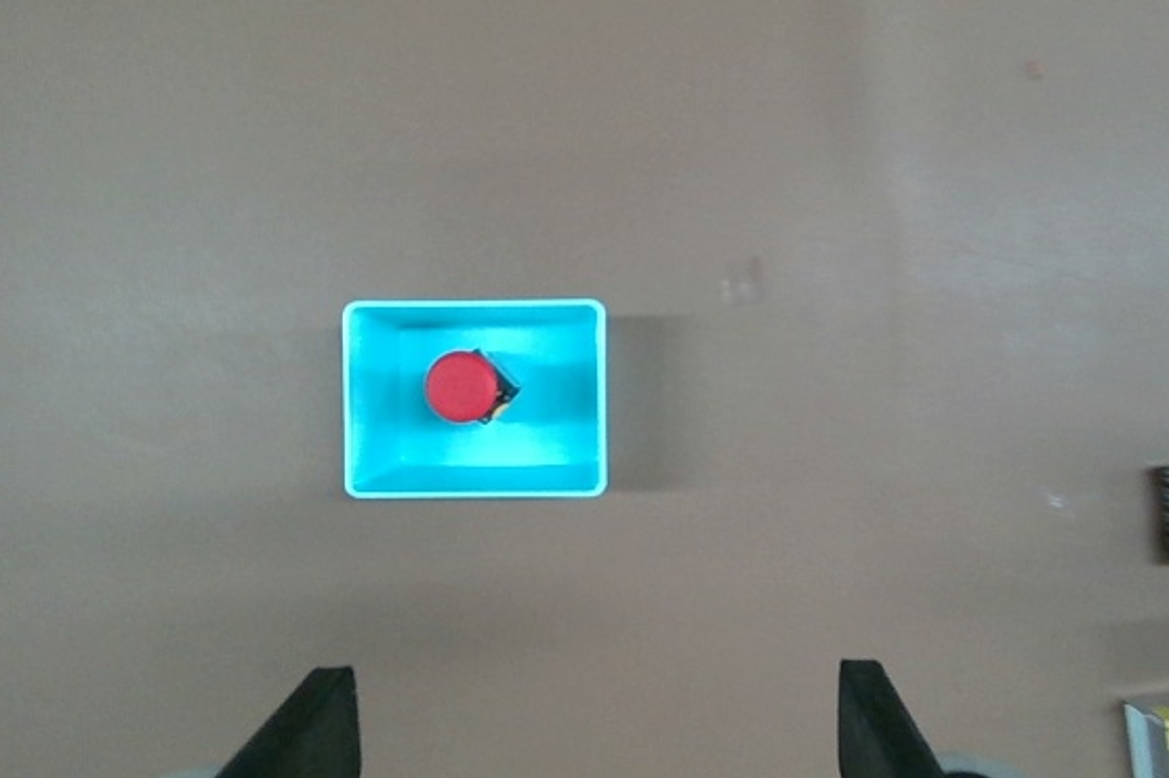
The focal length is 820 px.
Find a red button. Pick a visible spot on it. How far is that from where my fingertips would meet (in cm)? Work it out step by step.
Where the fingertips would meet: at (603, 683), depth ≈ 16.4 cm
Red button: at (463, 381), depth ≈ 43.7 cm
Ahead = object depth - fingertip depth = 43.7 - 16.4 = 27.3 cm
Right of the fingertips ≈ -9.2 cm
Down from the fingertips ≈ -5.9 cm
Straight-line distance = √(ahead² + right² + down²) = √(27.3² + (-9.2)² + (-5.9)²) = 29.4 cm
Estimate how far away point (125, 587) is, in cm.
51.6
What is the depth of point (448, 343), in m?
0.515
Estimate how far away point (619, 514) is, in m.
0.518
